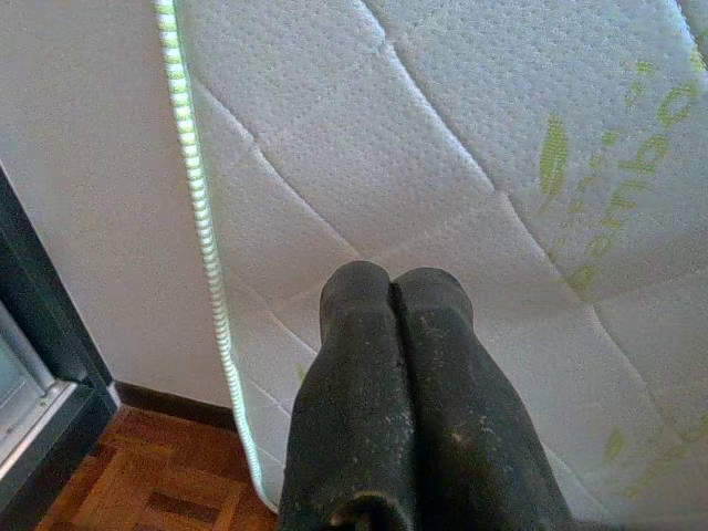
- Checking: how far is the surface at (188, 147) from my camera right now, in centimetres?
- 27.9 centimetres
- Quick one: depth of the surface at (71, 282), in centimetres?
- 64.1 centimetres
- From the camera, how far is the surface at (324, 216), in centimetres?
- 28.9 centimetres
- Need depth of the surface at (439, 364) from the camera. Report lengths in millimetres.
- 63 millimetres
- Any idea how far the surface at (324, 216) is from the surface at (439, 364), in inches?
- 9.2 inches
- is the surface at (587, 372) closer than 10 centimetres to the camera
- no
